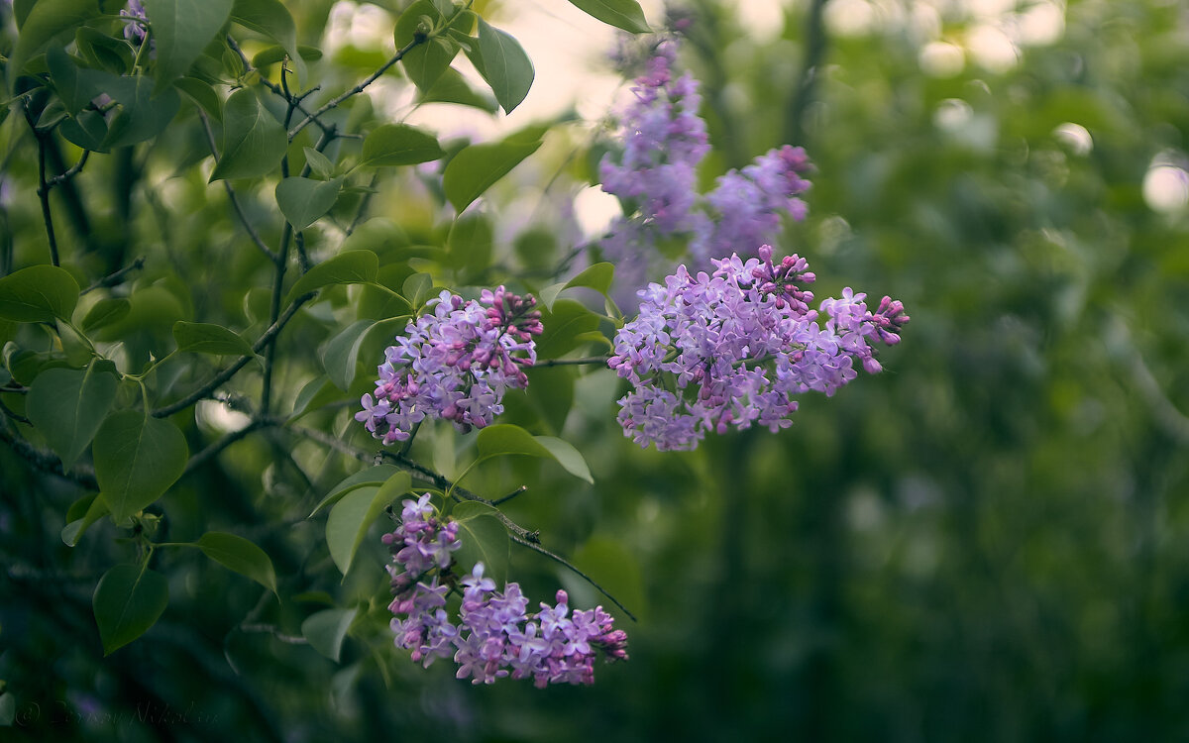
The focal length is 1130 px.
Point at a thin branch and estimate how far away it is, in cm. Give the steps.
Position in the image: (462, 493)
Edge pixels: (292, 427), (635, 617)
Apparent span = sqrt((635 - 292)^2 + (617 - 427)^2) = 392 px
Real span: about 19.6 cm
Distance = focal length * real span / apparent span = 1130 * 19.6 / 392 = 56.5 cm
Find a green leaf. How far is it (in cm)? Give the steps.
Position in the image: (530, 447)
Edge pixels: (480, 434), (589, 469)
Apparent span = sqrt((589 - 480)^2 + (469 - 434)^2) = 114 px
Real span: about 5.5 cm
Distance = focal length * real span / apparent span = 1130 * 5.5 / 114 = 54.5 cm
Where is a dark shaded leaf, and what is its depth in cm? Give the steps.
Position in the image: (127, 604)
Edge pixels: (103, 654), (149, 570)
Apparent span = sqrt((149 - 103)^2 + (654 - 570)^2) = 96 px
Real span: about 4.9 cm
Distance = focal length * real span / apparent span = 1130 * 4.9 / 96 = 57.7 cm
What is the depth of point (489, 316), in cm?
53.6
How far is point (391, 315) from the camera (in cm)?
59.4
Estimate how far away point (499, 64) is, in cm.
56.6
